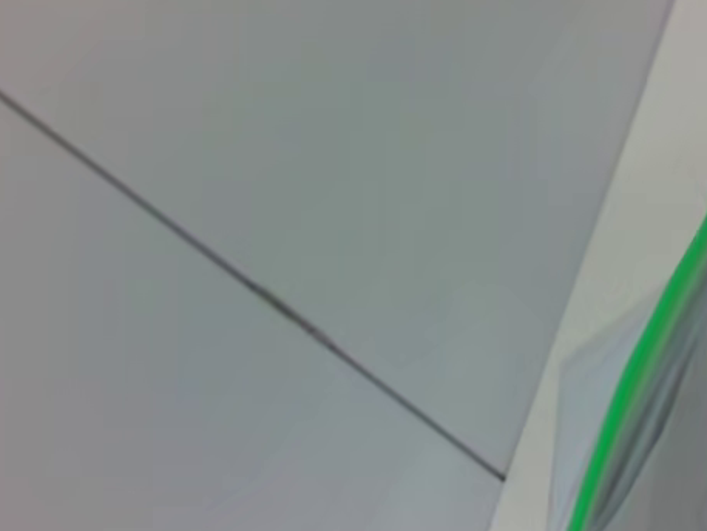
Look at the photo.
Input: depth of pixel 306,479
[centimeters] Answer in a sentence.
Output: The distance between the lens and pixel 306,479 is 42.0 centimeters.
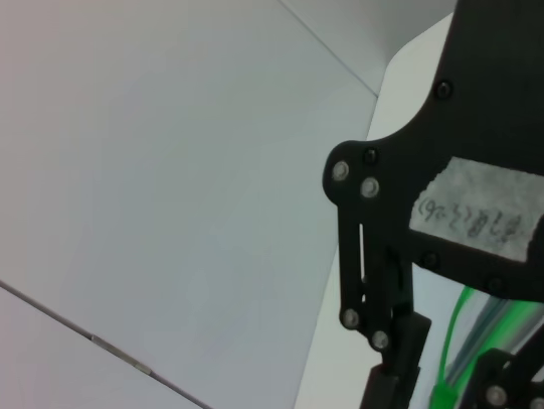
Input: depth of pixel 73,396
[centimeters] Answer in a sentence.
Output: The distance between the lens and pixel 73,396 is 35.8 centimeters.
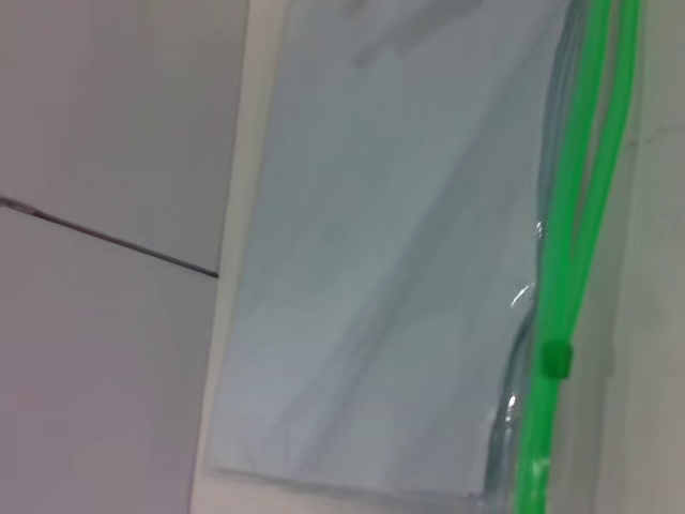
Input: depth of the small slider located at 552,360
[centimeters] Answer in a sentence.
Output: The distance between the lens and the small slider located at 552,360 is 25.0 centimeters.
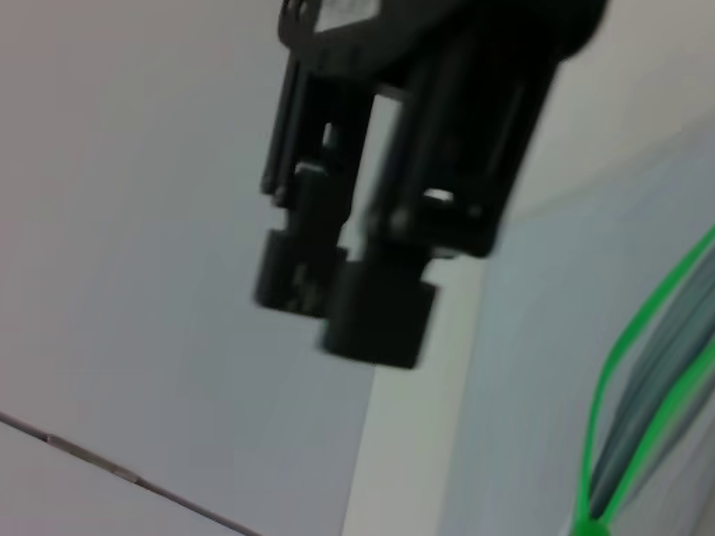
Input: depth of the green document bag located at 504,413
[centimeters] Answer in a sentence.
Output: The distance between the lens and the green document bag located at 504,413 is 40.8 centimeters.
